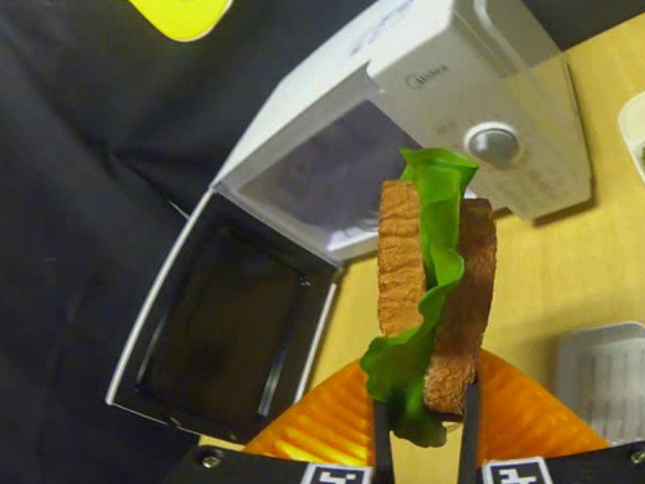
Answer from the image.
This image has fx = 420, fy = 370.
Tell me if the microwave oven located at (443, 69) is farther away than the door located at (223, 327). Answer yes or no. no
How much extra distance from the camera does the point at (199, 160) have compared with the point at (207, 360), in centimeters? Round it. The depth gap between the point at (207, 360) and the farther point at (199, 160) is 45 cm.
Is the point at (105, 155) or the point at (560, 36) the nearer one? Of the point at (560, 36) and the point at (105, 155), the one nearer the lens is the point at (560, 36).
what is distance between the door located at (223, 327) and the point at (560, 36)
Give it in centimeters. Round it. As the crow flies, the door located at (223, 327) to the point at (560, 36) is 66 cm.
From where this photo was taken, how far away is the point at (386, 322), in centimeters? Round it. The z-distance from the camera to the point at (386, 322) is 12 cm.
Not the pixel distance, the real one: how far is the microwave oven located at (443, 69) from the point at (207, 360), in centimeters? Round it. The Euclidean distance from the microwave oven located at (443, 69) to the point at (207, 360) measures 45 cm.
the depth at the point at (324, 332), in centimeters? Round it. The image puts the point at (324, 332) at a depth of 60 cm.
